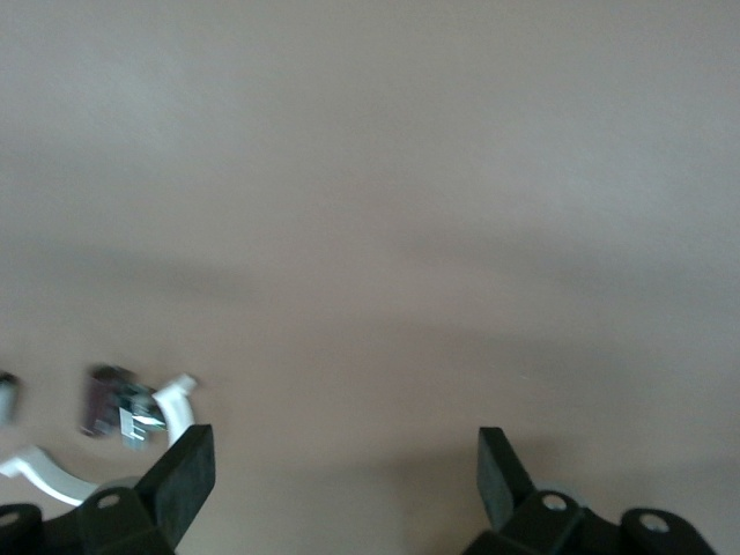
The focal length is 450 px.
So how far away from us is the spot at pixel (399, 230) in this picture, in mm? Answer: 403
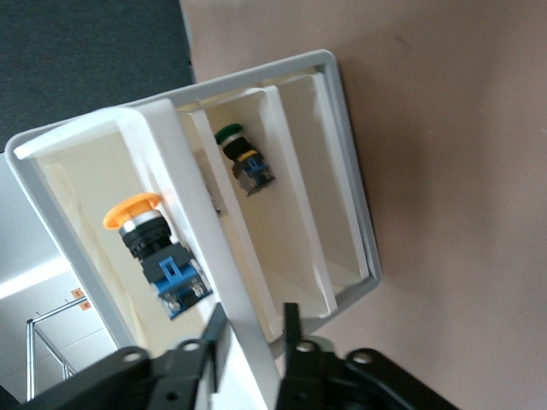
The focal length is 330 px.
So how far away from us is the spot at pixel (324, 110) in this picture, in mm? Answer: 348
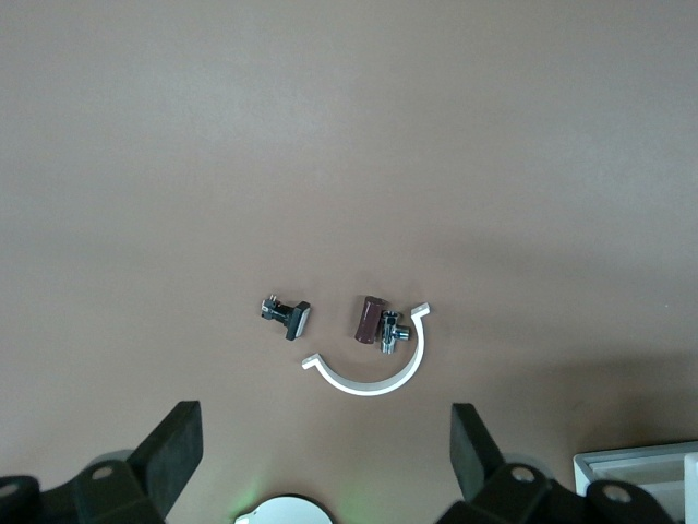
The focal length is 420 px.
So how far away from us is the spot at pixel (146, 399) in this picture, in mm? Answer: 659
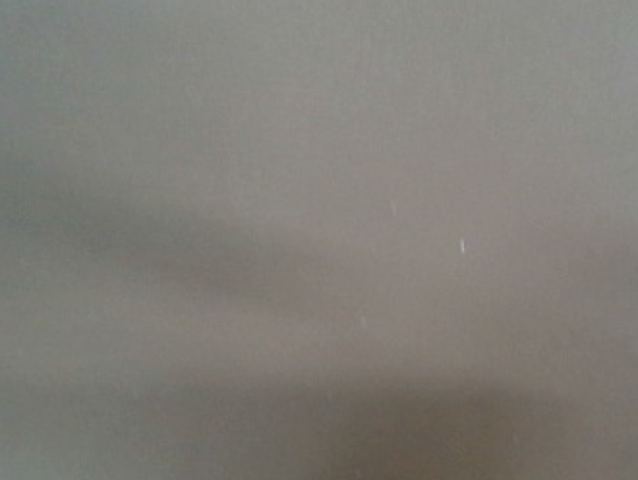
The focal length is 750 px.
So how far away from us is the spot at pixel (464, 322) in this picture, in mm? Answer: 345
